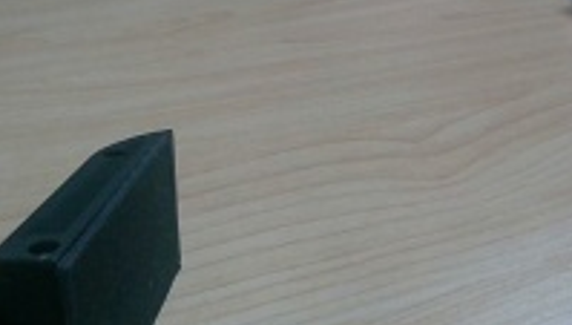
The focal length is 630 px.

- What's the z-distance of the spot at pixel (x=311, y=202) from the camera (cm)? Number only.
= 21.3
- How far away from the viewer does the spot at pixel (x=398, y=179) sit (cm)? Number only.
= 22.0
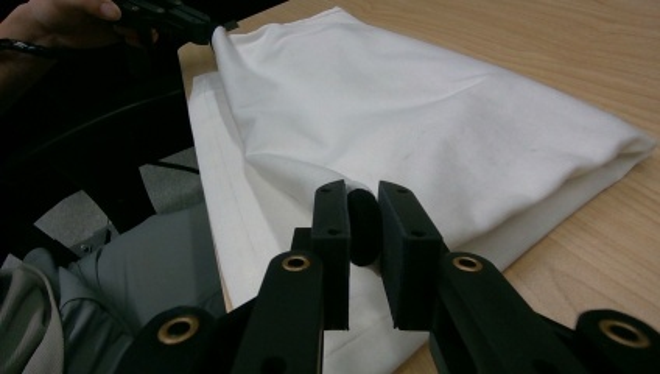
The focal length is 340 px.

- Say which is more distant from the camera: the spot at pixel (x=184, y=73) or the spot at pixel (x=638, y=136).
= spot at pixel (x=184, y=73)
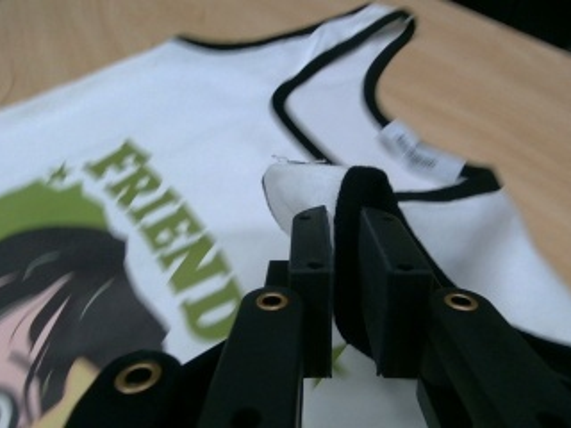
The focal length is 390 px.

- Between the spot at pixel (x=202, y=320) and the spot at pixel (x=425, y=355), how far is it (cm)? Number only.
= 10.2
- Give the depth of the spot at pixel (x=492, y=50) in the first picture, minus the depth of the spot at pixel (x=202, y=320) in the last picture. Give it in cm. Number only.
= 14.9
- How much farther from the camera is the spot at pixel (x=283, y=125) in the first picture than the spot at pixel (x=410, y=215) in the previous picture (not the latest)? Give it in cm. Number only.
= 17.4
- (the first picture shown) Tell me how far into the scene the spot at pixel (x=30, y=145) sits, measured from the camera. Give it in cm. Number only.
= 25.3
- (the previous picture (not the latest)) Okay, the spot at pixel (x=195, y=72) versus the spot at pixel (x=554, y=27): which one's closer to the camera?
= spot at pixel (x=554, y=27)
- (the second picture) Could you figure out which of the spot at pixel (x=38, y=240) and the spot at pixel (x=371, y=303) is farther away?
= spot at pixel (x=38, y=240)
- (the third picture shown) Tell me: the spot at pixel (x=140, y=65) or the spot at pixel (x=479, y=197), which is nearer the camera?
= spot at pixel (x=479, y=197)
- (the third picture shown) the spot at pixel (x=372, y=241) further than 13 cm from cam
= no
